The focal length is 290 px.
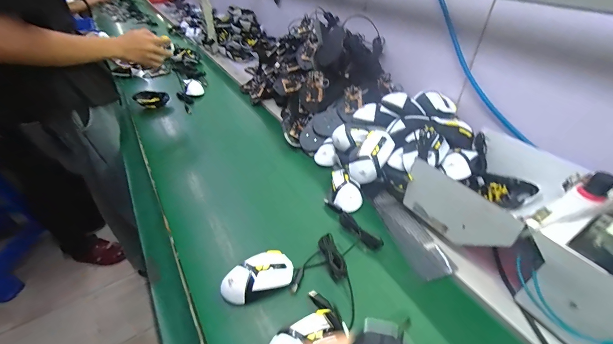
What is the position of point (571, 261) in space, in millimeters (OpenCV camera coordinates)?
(345, 117, 376)

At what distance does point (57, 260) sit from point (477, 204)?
2.35 meters

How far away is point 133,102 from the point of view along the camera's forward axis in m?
1.11

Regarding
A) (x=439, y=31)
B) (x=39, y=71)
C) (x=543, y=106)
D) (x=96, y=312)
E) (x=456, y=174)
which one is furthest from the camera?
(x=96, y=312)

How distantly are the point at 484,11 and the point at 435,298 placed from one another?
1.937 ft

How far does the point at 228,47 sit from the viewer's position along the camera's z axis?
1442 millimetres

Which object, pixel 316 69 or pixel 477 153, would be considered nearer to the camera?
pixel 477 153

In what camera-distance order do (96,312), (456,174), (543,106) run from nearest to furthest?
(456,174) < (543,106) < (96,312)

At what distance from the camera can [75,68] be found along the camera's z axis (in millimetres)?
850

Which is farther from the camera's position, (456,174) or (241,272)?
(456,174)

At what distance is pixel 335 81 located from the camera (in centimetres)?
84.7

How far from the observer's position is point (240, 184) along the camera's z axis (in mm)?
986

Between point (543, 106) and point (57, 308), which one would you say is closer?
point (543, 106)

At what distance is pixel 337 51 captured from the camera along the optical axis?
0.82 meters

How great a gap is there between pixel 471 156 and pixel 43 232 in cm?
251.2

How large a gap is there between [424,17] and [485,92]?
10.24 inches

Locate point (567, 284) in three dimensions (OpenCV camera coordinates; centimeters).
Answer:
(35.2, 15.1, 38.8)

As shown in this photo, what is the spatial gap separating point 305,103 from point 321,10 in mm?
346

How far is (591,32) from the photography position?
564 millimetres

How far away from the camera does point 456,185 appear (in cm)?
48.9

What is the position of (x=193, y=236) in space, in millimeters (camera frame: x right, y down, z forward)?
(-355, 203, 908)

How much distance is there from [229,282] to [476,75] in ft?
2.33

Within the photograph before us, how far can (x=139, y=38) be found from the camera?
867 millimetres
